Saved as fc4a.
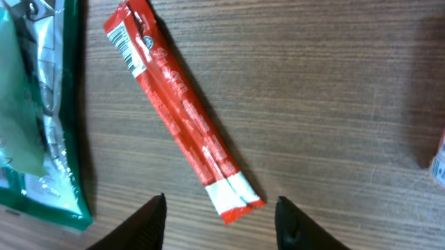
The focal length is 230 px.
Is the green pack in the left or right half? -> Left.
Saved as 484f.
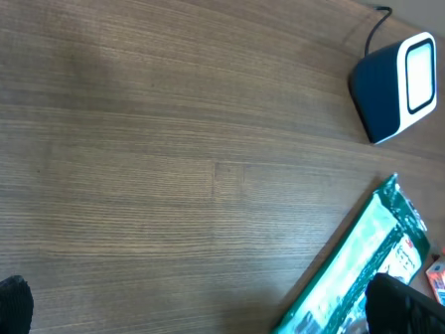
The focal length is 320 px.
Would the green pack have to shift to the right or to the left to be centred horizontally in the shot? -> Left.
